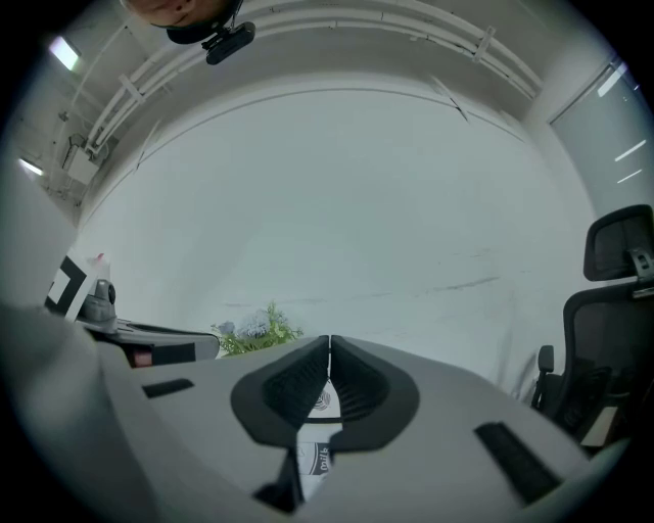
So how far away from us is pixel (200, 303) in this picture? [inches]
About 18.5 inches
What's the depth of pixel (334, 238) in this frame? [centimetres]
About 48.7 centimetres
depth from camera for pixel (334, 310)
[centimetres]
About 45.3 centimetres
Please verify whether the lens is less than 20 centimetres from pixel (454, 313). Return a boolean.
False
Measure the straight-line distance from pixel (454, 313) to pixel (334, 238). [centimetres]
About 48.6 centimetres
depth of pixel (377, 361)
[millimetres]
About 70 millimetres
